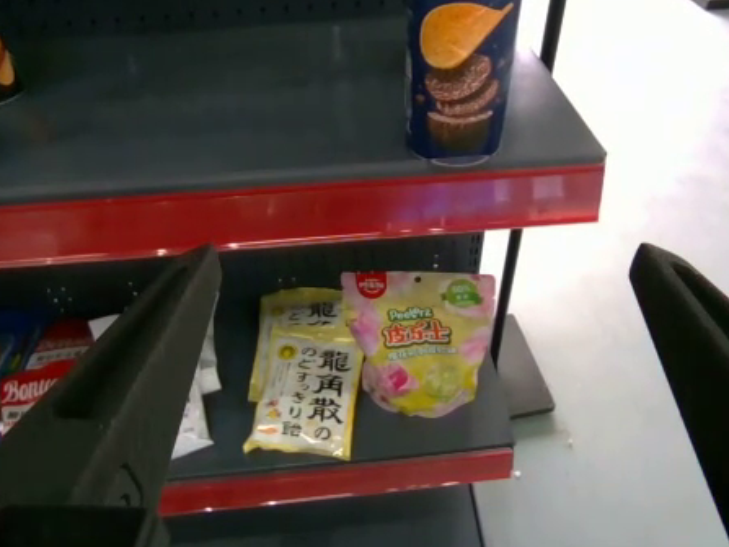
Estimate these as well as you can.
**By what amount is the snack bags @ 416,340 deeper than the spot at pixel 128,453 (mm)? Return JSON.**
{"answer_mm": 559}

**By what amount is the spot at pixel 317,87 deeper than the spot at pixel 380,154 (mm)? Return JSON.**
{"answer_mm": 89}

**By what amount is the spot at pixel 568,516 deeper than the spot at pixel 353,364 (mm)? Return JSON.**
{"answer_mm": 375}

**Answer this for the image: the spot at pixel 669,190 closer to the camera than the spot at pixel 343,369? Return JSON.**
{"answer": false}

**How far are the spot at pixel 317,87 and the snack bags @ 416,340 from each other (mm)? Return JSON.**
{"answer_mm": 315}

